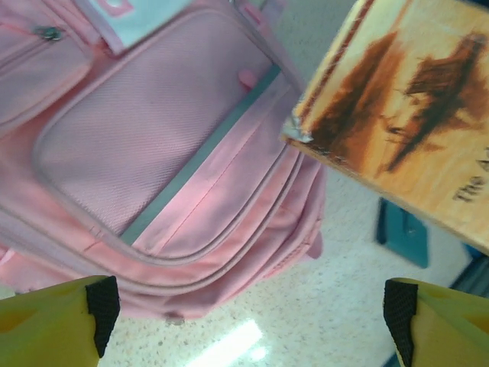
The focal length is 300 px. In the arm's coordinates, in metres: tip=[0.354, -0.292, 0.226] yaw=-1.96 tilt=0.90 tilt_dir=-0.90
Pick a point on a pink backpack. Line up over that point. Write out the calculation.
Pink backpack: pixel (150, 173)
Spot straight below the gripper: (144, 277)
Gap right in the picture: about -0.006 m (measured in the arm's xy plane; from this camera angle, the point appears right of the landing spot)
Gap up in the picture: about 0.071 m
Picture right, in the arm's axes = (cos(yaw), sin(yaw)) = (cos(-1.96), sin(-1.96)) = (-0.379, -0.925)
Picture up, in the arm's axes = (-sin(yaw), cos(yaw)) = (0.925, -0.379)
Move = gap right * picture right + gap up * picture up = -0.006 * (-0.379, -0.925) + 0.071 * (0.925, -0.379) = (0.068, -0.021) m
Target = tip + move = (0.354, -0.292) + (0.068, -0.021) = (0.422, -0.313) m
Distance to move = sqrt(0.068^2 + (-0.021)^2) = 0.071 m
Lined up before the move (within 0.02 m)? 0.071 >= 0.02, so no
